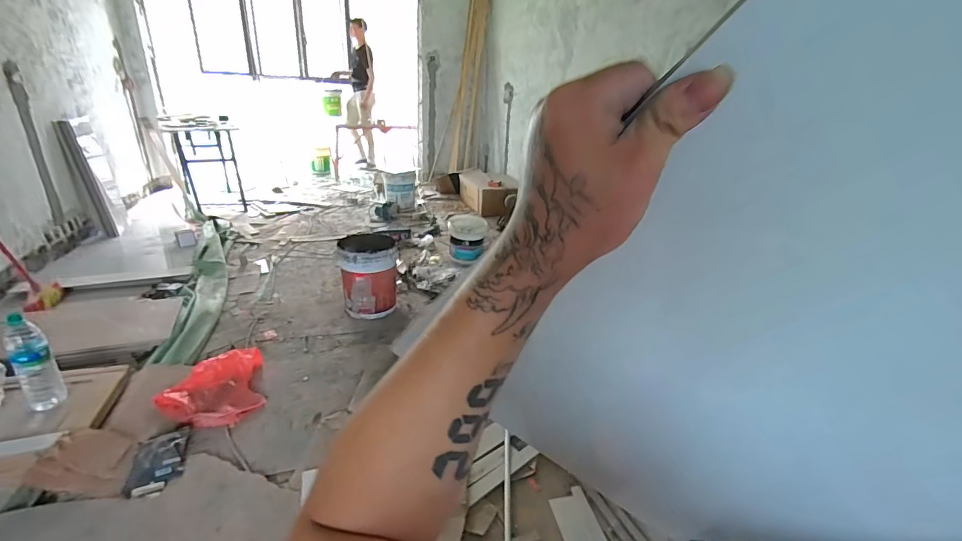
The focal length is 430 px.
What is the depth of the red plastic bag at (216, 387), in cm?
159.3
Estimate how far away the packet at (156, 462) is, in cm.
132.2
